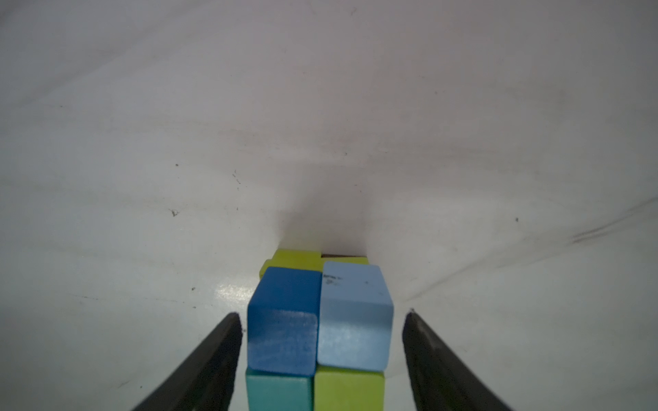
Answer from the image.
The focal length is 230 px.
Distance from camera to the spot at (290, 328): does it exceed 1.9 inches?
Yes.
Distance from camera to the spot at (435, 335): does it exceed 5.5 inches?
No.
Distance from camera to the spot at (457, 294): does it exceed 2 inches?
Yes.
Distance from camera to the spot at (345, 268): does it exceed 3 inches?
Yes.
